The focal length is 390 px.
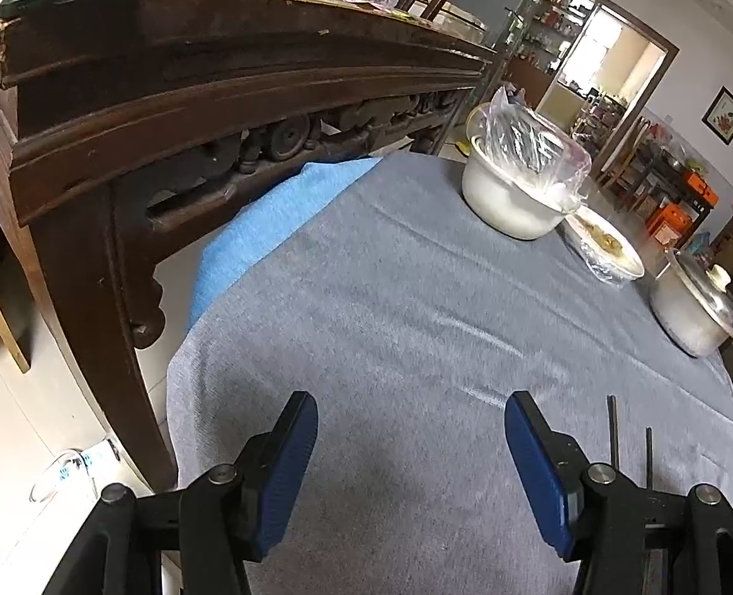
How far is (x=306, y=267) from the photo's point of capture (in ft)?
1.087

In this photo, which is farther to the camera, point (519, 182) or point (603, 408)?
point (519, 182)

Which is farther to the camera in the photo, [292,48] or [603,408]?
[603,408]

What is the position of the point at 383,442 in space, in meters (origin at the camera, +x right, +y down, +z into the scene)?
(0.010, 0.097, 0.245)

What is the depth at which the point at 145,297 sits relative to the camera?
1.023 ft

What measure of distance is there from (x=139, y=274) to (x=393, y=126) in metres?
0.485

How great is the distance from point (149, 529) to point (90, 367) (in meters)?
0.285

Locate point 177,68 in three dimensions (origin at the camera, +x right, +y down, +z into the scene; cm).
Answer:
(-12.3, -14.2, 19.1)

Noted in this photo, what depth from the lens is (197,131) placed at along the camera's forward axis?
246mm

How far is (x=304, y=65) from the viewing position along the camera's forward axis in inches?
11.87

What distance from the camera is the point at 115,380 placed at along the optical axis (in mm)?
317

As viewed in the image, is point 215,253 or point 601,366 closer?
point 215,253

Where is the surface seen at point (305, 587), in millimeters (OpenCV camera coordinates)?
(-38, 156, 166)

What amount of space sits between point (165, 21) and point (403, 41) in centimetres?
34.9

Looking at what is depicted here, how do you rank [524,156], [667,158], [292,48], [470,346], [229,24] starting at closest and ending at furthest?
[229,24]
[292,48]
[470,346]
[524,156]
[667,158]

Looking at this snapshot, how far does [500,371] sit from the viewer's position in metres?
0.325

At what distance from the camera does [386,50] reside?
1.309 ft

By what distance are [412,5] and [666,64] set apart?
397.5 cm

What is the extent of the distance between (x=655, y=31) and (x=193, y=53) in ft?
16.491

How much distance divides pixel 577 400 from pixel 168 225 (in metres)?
0.411

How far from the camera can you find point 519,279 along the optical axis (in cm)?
43.9

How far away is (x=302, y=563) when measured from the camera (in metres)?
0.175

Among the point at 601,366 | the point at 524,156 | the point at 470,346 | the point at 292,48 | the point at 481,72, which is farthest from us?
the point at 481,72
